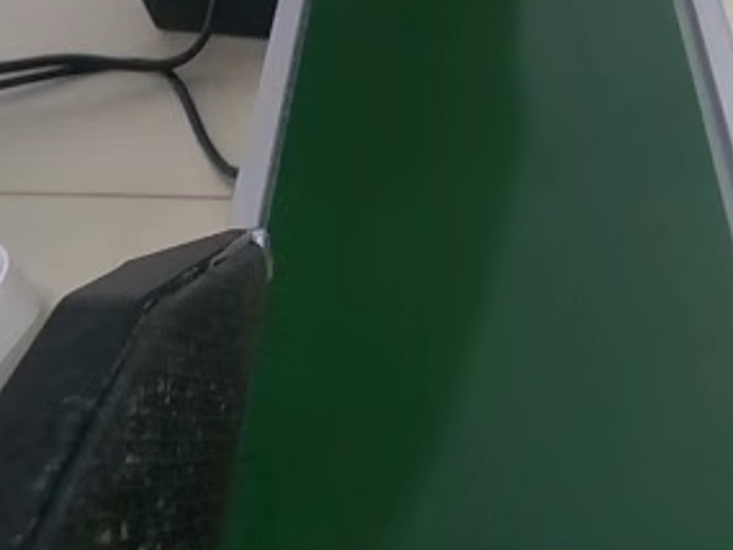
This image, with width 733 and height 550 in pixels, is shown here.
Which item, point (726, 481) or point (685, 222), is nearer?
point (726, 481)

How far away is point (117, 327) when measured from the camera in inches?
3.03

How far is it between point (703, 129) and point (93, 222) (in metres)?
0.196

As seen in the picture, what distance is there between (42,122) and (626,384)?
0.849ft

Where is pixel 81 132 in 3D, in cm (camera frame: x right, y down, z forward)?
(-9.2, -4.8, 34.9)

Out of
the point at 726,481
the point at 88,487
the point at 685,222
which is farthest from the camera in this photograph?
the point at 685,222

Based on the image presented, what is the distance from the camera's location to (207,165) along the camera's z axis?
0.325 m

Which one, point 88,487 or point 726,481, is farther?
point 726,481

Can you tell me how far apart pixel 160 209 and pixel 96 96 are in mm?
69

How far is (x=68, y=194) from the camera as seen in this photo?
1.085ft

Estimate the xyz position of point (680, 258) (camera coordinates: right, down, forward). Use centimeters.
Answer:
(5.3, -0.3, 16.9)

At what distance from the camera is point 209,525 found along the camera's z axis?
8.6 centimetres

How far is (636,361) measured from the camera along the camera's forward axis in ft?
0.520

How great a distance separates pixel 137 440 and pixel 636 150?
136 millimetres

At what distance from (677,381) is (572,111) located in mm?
66

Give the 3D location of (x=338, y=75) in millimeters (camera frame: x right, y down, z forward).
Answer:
(-6, -43, 221)

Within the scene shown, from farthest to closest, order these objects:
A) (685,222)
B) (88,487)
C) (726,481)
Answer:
(685,222)
(726,481)
(88,487)

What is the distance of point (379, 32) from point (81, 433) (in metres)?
0.174

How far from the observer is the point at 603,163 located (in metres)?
0.187

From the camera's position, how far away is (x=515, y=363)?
0.163 m

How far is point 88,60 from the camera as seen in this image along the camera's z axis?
1.205 feet

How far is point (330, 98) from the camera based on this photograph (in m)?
0.217
